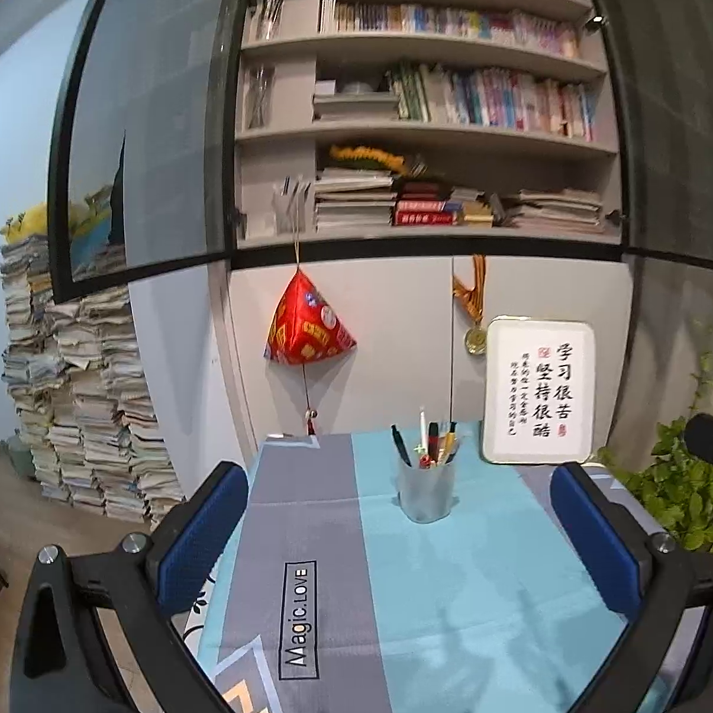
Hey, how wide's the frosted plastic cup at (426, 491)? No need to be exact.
7 centimeters.

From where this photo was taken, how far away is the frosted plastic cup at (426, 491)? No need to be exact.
43 centimeters.

